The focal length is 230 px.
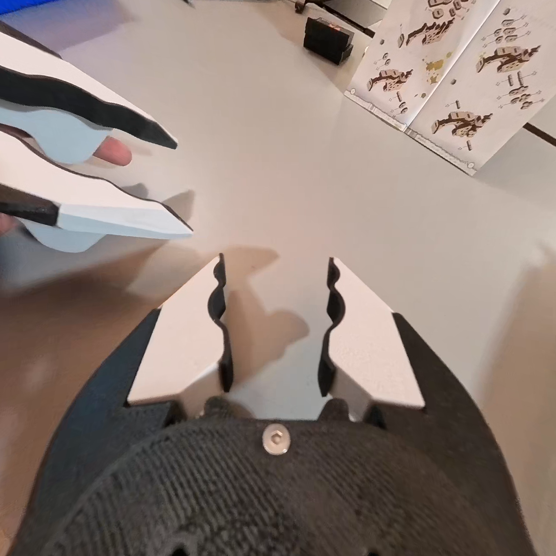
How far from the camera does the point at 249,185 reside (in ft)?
0.675

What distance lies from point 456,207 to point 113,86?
0.359 meters

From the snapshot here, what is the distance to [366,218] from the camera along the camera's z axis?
21.1cm

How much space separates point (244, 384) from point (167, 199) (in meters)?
0.151

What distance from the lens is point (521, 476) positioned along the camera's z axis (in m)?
0.146

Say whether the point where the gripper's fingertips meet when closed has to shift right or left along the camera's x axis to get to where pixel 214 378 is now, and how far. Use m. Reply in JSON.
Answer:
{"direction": "left", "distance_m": 0.019}

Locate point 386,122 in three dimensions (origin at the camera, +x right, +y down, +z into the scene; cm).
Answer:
(12.7, -18.1, 27.2)

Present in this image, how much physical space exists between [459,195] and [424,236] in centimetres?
7.8

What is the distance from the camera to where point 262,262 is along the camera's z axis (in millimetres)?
178

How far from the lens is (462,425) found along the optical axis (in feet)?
0.184

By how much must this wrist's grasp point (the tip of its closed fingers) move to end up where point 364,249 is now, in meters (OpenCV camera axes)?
(0.073, -0.010, 0.045)

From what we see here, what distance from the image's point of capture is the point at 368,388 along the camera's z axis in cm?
6.4

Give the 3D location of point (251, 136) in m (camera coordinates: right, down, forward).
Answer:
(-0.026, -0.140, 0.230)

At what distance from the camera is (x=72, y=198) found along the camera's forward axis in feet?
0.324

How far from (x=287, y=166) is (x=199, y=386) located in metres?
0.210

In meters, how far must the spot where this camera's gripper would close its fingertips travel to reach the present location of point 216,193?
0.089

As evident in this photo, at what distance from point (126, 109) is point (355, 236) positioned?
0.591 feet

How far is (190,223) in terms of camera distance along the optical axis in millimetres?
182

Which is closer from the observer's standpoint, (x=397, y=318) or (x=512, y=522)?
(x=512, y=522)

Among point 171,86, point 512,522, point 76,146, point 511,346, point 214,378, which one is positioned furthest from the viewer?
point 171,86

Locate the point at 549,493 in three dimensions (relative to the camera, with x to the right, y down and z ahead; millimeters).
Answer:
(169, 134, 145)

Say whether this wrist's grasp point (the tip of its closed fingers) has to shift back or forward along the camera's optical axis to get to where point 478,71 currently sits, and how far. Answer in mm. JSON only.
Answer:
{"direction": "forward", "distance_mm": 69}

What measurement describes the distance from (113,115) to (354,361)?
185mm

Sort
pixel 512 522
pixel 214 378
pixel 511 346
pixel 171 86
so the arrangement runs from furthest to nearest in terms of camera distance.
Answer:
pixel 171 86 > pixel 511 346 > pixel 214 378 > pixel 512 522

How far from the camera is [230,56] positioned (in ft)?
0.905

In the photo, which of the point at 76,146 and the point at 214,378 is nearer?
the point at 214,378

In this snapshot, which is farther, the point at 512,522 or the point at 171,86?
the point at 171,86
